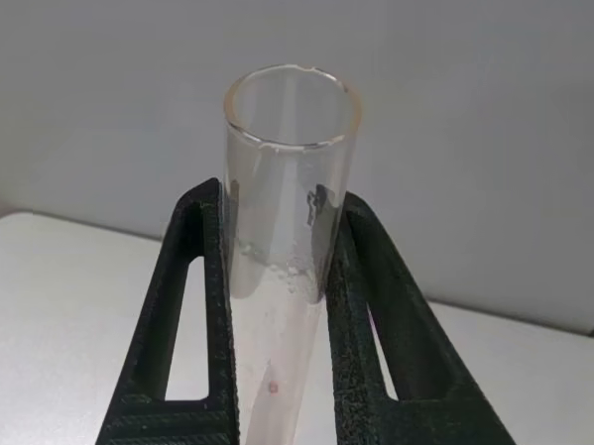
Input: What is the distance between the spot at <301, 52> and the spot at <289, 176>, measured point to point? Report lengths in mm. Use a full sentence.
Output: The distance from the spot at <301, 52> to the spot at <289, 176> is 171 mm.
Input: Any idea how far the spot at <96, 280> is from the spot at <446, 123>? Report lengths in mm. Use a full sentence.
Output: The segment joining the spot at <96, 280> and the spot at <446, 123> has a length of 246 mm.
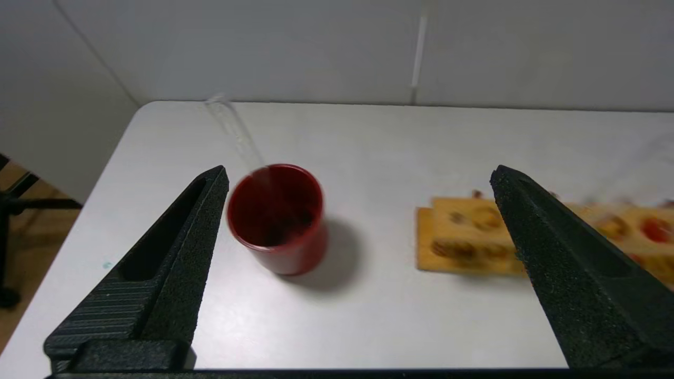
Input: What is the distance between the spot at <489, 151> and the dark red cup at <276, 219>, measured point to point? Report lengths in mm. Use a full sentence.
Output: The distance from the spot at <489, 151> to the dark red cup at <276, 219> is 263 mm.
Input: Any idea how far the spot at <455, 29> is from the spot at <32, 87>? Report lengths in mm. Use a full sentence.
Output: The segment joining the spot at <455, 29> and the spot at <32, 87> has a length of 603 mm.
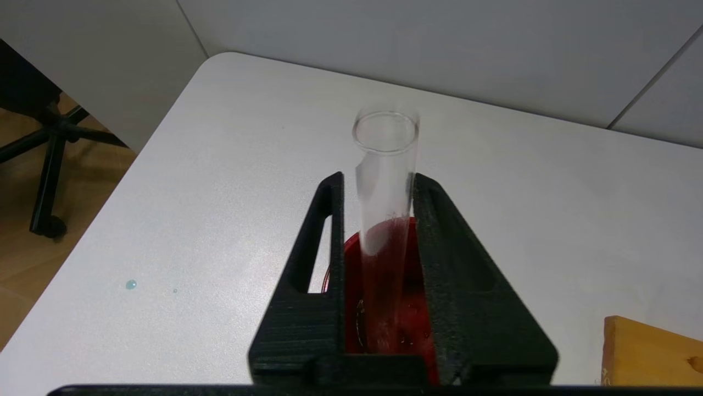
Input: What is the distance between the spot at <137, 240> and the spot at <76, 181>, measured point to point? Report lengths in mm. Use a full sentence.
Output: The distance from the spot at <137, 240> to the spot at <76, 181> is 1237 mm.
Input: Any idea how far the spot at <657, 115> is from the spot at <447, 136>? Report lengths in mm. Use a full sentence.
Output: The segment joining the spot at <657, 115> and the spot at <447, 136> has a length of 159 mm.
